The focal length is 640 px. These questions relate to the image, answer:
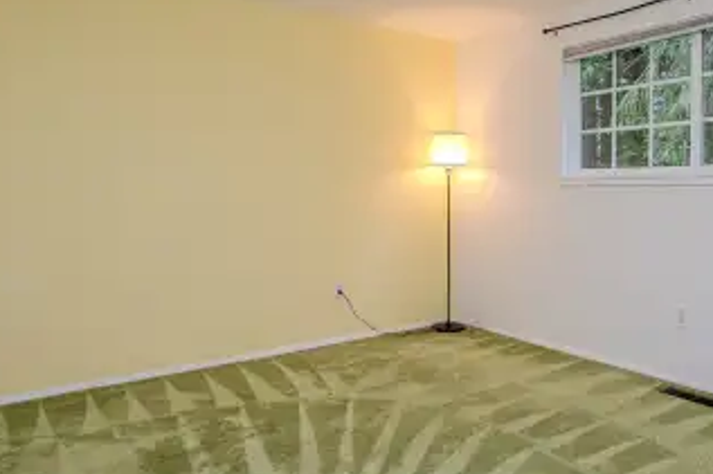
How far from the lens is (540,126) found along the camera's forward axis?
425 cm

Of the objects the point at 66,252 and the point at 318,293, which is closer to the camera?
the point at 66,252

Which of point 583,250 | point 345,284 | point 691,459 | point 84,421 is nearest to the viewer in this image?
point 691,459

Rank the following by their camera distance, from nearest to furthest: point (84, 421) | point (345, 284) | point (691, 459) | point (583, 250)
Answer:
point (691, 459), point (84, 421), point (583, 250), point (345, 284)

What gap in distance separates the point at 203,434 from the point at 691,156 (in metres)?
2.94

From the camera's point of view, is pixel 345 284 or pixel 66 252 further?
pixel 345 284

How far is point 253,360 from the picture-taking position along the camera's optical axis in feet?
14.1

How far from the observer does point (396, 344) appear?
4554mm

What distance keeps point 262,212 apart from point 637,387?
256 cm

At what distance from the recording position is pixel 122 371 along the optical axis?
397 cm

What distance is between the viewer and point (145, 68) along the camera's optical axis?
388cm

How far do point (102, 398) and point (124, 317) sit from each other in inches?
19.0

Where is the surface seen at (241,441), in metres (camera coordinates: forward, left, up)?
(2.99, 0.48, -0.88)

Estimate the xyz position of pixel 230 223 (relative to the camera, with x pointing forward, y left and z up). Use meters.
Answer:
(4.24, 0.78, 0.11)

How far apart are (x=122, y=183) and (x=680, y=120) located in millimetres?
3285

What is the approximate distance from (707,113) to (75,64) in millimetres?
3562

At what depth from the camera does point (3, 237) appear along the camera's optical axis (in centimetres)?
363

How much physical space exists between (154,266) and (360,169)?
60.8 inches

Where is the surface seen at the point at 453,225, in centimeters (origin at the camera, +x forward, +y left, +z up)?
(512, -81, 10)

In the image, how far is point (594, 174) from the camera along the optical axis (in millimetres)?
3903

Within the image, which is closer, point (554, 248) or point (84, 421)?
point (84, 421)

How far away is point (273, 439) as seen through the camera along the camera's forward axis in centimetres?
299

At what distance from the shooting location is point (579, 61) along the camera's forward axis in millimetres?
4078
